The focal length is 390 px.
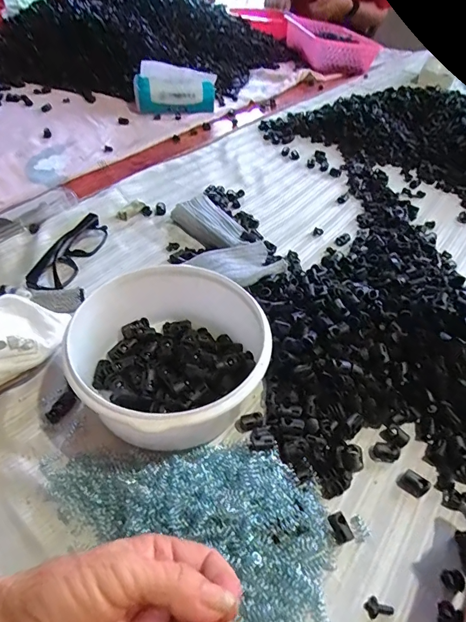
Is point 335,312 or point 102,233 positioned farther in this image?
point 102,233

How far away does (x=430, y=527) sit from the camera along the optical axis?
30.0 cm

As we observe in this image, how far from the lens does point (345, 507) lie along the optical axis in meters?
0.305

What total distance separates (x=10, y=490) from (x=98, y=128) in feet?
2.470

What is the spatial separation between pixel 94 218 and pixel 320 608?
0.485m

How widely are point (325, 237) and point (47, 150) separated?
1.902 ft

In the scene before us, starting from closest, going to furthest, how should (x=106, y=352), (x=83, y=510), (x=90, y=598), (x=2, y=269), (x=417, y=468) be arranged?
(x=90, y=598) → (x=83, y=510) → (x=417, y=468) → (x=106, y=352) → (x=2, y=269)

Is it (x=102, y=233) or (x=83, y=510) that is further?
(x=102, y=233)

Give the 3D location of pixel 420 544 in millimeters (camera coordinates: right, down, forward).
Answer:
(139, 173, 291)

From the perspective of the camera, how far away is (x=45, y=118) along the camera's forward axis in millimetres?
966

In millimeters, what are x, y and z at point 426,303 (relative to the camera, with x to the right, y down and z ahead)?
(185, -8, 378)

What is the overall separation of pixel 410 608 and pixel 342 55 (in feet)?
4.128

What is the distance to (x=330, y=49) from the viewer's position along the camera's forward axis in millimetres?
1113

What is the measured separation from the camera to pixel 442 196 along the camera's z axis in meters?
0.657

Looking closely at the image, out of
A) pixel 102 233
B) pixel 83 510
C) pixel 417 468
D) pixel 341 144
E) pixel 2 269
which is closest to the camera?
pixel 83 510

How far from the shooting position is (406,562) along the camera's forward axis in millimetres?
283

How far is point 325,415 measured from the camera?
344 millimetres

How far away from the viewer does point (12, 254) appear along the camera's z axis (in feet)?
1.579

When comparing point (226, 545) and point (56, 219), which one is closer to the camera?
point (226, 545)

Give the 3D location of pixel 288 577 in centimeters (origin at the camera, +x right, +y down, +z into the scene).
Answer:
(3.7, 17.9, 26.5)

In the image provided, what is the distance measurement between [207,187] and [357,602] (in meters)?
0.546

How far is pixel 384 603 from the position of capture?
0.869ft

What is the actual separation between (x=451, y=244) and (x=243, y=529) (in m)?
0.488
